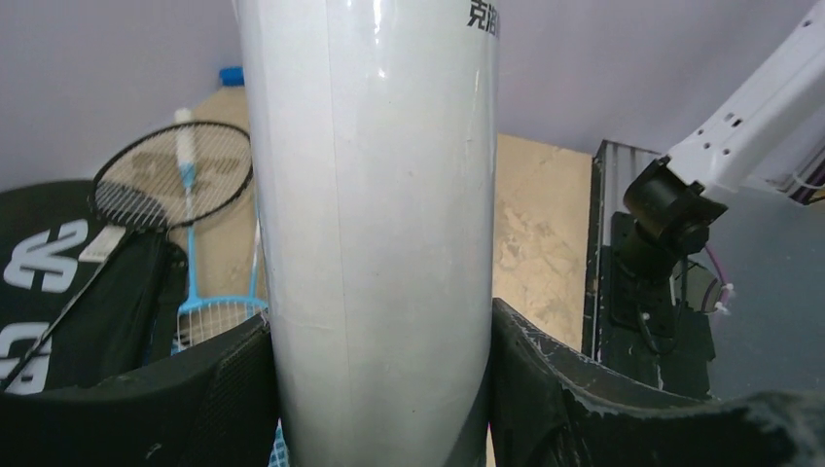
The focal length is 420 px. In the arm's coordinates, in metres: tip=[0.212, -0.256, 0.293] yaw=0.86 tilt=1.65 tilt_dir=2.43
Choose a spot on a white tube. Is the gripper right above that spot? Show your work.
White tube: pixel (375, 195)
Going straight down, the gripper lands: below the image
Gap right in the image ≈ -0.004 m
Gap up in the image ≈ -0.025 m, after correcting for the viewing angle (in raw pixels, the point is above the landing spot)
Image right, in the arm's axes = (cos(yaw), sin(yaw)) = (cos(0.86), sin(0.86)) = (0.652, 0.758)
Image up, in the arm's axes = (-sin(yaw), cos(yaw)) = (-0.758, 0.652)
Move = gap right × image right + gap up × image up = -0.004 × (0.652, 0.758) + (-0.025) × (-0.758, 0.652) = (0.016, -0.019) m
New position = tip + move = (0.212, -0.256) + (0.016, -0.019) = (0.228, -0.275) m
Distance to move = √(0.016² + (-0.019)²) = 0.025 m
Lined up (within 0.02 m)? 0.025 ≥ 0.02, so no
